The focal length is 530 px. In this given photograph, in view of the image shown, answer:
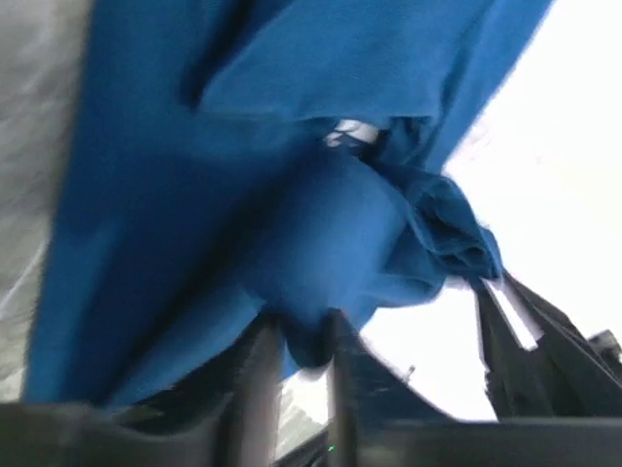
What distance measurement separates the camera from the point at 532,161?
1.878 feet

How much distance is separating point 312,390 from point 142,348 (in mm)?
310

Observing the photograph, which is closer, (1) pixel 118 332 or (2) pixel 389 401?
(2) pixel 389 401

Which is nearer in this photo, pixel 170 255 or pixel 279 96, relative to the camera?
pixel 279 96

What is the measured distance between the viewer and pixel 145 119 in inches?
5.76

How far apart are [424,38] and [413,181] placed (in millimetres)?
57

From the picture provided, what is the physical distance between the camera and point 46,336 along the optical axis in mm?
173

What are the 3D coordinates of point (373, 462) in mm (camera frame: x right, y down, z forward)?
(5, 17, 38)

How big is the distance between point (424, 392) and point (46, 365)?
0.813 metres

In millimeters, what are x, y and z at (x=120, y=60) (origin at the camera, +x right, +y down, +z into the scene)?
(-46, -42, 131)

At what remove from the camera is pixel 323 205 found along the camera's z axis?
0.622ft

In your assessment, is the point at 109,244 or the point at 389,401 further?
the point at 109,244

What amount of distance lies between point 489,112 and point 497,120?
29 mm

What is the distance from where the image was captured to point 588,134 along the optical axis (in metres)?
0.574

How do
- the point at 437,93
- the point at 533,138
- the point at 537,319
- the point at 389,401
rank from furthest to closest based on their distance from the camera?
1. the point at 533,138
2. the point at 537,319
3. the point at 437,93
4. the point at 389,401

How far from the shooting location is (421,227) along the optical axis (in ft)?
0.748

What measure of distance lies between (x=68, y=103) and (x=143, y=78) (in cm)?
1.9

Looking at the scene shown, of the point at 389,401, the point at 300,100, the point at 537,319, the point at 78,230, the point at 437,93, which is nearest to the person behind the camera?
the point at 389,401

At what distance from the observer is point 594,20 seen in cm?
41.9

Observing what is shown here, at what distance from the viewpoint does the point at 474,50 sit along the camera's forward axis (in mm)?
235

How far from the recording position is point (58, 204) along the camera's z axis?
0.484ft

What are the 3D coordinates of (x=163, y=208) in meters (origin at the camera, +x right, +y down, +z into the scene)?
(-0.048, -0.008, 0.174)

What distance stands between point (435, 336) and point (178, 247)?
0.736 meters
